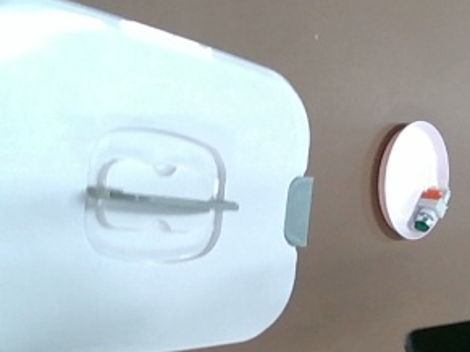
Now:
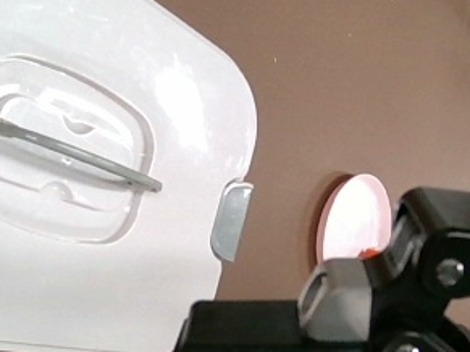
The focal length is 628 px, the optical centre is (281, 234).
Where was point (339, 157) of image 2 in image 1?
[390, 110]
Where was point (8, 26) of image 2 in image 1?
[100, 109]
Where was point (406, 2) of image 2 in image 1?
out of view
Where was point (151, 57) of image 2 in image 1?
[211, 96]
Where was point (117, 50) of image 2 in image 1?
[184, 100]
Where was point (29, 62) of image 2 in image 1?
[120, 132]
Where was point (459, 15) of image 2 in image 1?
out of view
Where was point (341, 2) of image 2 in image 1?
out of view
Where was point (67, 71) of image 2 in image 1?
[149, 130]
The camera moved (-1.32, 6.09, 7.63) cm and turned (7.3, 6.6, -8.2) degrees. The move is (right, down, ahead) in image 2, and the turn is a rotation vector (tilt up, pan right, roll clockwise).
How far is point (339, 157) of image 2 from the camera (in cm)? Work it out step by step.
Match in image 1: (390, 110)
Lens distortion: small
With the camera's turn undone = (390, 110) rotated by (-7.3, -6.6, 8.2) degrees = (326, 204)
Shift in y = 204 - 157 = 47 px
Pixels from centre = 204 - 234 = -30 px
Depth = (focal length * move down - pixels from centre * move ahead) / shift = (628 * 6.09 - (-30) * 7.63) / 47 = (3824.52 - (-228.9)) / 47 = 4053.42 / 47 = 86.2 cm
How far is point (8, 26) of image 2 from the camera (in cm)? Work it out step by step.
Match in image 1: (100, 109)
Lens distortion: small
With the camera's turn undone = (100, 109) rotated by (-7.3, -6.6, 8.2) degrees = (38, 157)
Shift in y = 157 - 26 = 131 px
Pixels from centre = 157 - 234 = -77 px
Depth = (focal length * move down - pixels from centre * move ahead) / shift = (628 * 6.09 - (-77) * 7.63) / 131 = (3824.52 - (-587.51)) / 131 = 4412.03 / 131 = 33.7 cm
